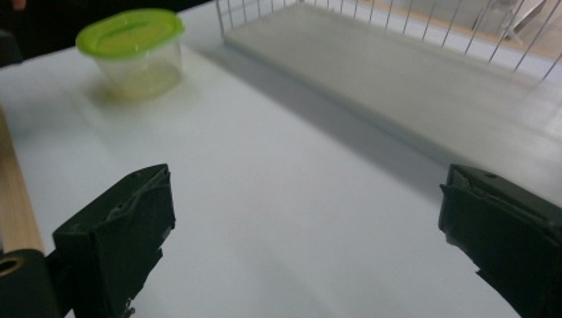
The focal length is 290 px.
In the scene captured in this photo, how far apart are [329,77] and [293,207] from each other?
15.3 cm

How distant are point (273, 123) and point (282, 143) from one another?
0.029 m

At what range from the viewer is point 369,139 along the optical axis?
0.259 m

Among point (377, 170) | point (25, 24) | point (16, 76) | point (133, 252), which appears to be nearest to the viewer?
point (133, 252)

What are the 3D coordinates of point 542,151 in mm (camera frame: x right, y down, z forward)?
(202, -5, 220)

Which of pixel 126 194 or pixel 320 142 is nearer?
pixel 126 194

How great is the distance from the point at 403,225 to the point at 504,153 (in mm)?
103

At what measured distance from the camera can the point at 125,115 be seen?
30.2 cm

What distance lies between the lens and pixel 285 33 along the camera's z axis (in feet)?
1.222

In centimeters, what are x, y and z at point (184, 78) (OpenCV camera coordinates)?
(-11.4, -9.5, 34.2)

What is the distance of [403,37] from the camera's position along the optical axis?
0.347m

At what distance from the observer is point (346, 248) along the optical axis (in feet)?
0.637

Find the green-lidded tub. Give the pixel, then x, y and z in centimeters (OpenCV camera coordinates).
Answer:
[134, 49], at (-13.8, -10.3, 27.2)

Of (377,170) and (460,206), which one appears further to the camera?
(377,170)

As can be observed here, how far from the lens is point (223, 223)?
0.212 m

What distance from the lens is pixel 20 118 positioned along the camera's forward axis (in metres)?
0.311

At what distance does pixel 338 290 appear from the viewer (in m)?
0.177

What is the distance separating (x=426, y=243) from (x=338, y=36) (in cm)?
26.9
